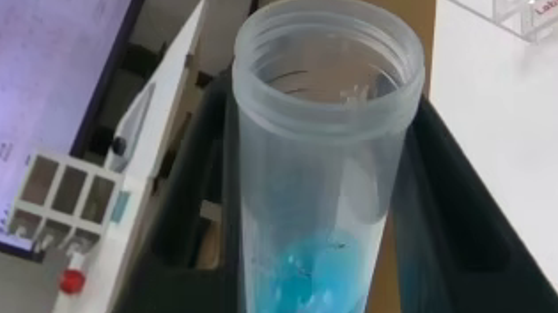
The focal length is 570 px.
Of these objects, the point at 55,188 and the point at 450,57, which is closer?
the point at 450,57

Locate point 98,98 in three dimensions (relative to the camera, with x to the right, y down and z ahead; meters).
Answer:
(-0.931, -0.302, 2.901)

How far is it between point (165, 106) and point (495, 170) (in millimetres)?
1322

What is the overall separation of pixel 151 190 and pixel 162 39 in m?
2.362

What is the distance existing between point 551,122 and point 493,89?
0.064 meters

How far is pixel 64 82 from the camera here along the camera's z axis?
284.2cm

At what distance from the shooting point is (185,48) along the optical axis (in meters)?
1.672

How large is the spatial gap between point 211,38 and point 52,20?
1178 mm

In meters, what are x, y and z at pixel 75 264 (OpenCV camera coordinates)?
(-0.721, 0.380, 2.026)

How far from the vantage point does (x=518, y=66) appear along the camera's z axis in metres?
0.377

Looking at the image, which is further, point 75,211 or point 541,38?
point 75,211

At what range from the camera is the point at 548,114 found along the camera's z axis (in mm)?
339

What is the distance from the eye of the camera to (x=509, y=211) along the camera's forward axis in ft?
1.123

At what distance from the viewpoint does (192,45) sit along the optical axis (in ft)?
5.322

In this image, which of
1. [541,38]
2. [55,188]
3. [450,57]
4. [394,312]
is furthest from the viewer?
[55,188]

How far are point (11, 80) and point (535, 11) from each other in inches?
110.56

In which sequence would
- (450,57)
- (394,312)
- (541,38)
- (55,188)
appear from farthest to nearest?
(55,188) → (394,312) → (450,57) → (541,38)

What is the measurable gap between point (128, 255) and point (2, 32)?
1936mm

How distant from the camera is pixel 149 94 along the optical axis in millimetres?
1966

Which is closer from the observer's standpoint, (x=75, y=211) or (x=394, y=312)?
(x=394, y=312)

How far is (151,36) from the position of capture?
3.597 metres

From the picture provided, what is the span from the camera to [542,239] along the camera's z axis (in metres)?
0.314

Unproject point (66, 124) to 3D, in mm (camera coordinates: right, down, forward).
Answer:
(-1054, -159, 2794)
